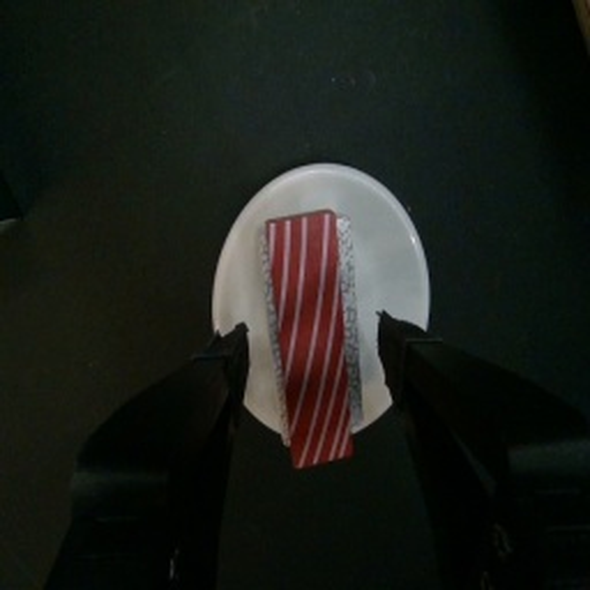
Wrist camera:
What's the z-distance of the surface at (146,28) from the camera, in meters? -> about 0.148 m
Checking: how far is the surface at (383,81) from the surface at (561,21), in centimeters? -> about 8.2 cm
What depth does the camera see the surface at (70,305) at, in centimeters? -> about 16.3 cm
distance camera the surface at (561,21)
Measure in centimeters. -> about 16.0 cm
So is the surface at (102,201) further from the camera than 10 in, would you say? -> no
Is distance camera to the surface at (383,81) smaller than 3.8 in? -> no
